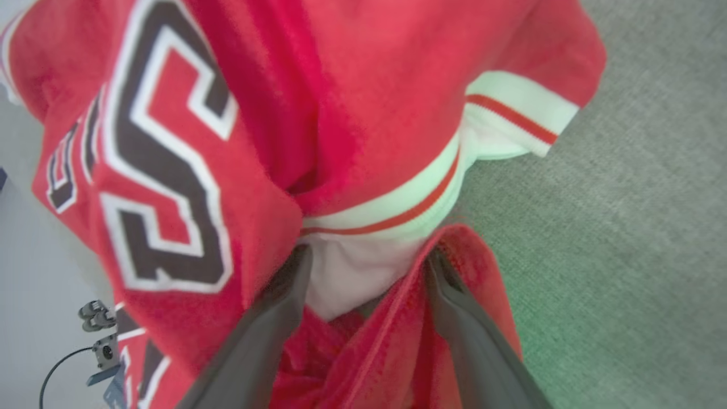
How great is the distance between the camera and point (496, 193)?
103 millimetres

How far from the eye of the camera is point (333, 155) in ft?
0.232

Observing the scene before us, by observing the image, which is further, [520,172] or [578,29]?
[520,172]

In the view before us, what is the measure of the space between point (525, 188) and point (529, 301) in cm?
4.1

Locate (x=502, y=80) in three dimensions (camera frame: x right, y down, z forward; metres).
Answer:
(0.043, -0.045, 0.086)

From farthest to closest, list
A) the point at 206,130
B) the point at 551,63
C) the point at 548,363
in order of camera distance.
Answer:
the point at 548,363
the point at 551,63
the point at 206,130

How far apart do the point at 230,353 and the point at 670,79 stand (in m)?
0.157

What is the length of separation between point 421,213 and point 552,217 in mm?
52

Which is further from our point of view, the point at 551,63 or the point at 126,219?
the point at 551,63

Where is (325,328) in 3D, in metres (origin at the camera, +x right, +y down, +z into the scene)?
(-0.015, 0.039, 0.108)

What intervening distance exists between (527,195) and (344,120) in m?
0.074

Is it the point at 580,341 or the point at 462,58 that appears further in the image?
the point at 580,341

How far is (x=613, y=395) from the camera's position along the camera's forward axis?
95mm

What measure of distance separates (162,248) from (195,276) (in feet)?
0.034

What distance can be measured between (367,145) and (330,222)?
0.093 ft

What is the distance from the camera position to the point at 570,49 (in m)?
0.076

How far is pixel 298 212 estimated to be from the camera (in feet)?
0.261

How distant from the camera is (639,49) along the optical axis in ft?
0.295

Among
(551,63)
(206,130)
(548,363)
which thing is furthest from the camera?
(548,363)

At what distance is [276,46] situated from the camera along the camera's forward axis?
0.214 ft

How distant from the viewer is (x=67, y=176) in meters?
0.112

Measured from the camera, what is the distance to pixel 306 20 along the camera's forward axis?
61 mm

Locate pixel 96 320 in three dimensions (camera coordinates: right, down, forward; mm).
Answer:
(-379, 133, 381)
